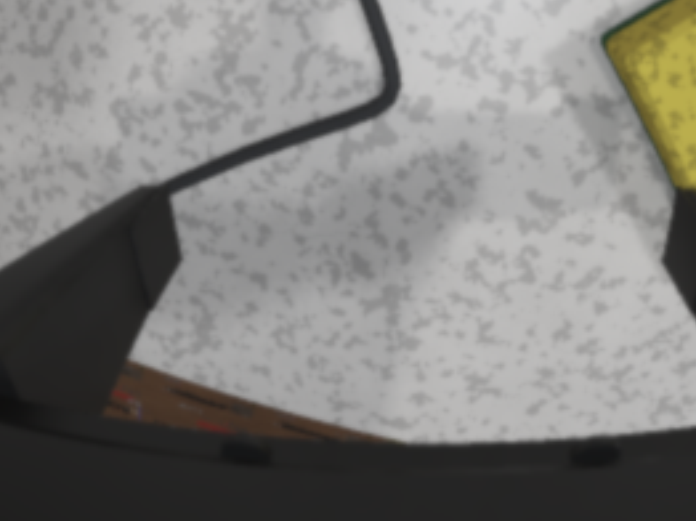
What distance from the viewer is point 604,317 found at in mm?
196

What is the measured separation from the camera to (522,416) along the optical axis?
223 millimetres

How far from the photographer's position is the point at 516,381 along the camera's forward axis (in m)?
0.214

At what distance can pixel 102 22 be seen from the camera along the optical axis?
0.543ft

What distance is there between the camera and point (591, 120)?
0.532 ft

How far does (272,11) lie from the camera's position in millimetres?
158

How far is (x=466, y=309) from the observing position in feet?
0.656

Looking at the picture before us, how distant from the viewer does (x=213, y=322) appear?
217 mm

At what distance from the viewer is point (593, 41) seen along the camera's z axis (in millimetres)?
150
